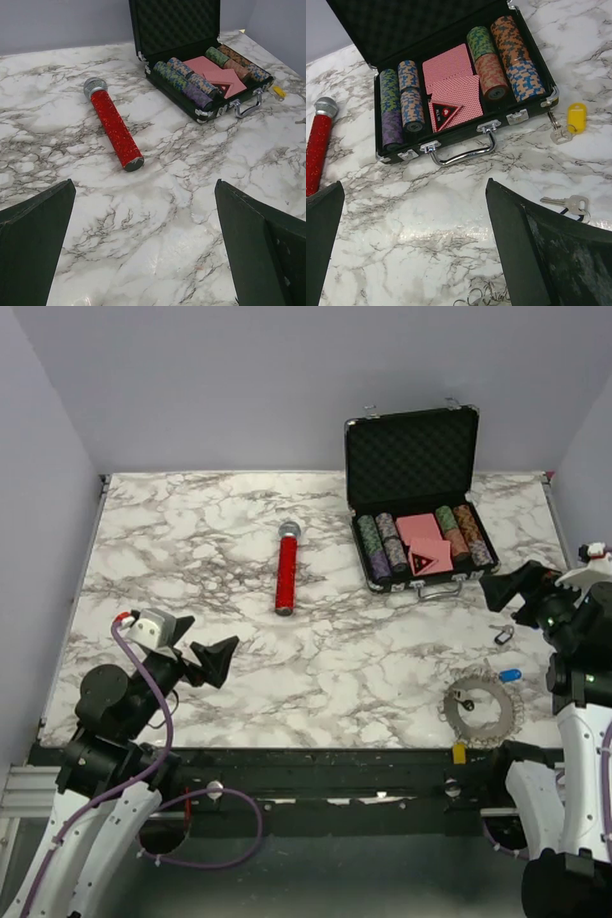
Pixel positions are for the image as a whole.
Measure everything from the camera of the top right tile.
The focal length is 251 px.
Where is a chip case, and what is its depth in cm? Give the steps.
Location: (410, 25)
Edges: (374, 87), (532, 37)
Size in the image = sqrt((532 - 374)^2 + (87 - 37)^2) = 166 px
Real size ≈ 30.2 cm
Distance = focal length * real size / size in the image = 251 * 30.2 / 166 = 45.7 cm
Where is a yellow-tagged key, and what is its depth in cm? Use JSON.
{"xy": [570, 119], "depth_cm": 34.3}
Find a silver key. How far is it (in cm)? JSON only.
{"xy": [568, 204], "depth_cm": 31.0}
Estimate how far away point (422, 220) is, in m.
0.393
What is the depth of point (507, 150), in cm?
37.3
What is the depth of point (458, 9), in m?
0.452
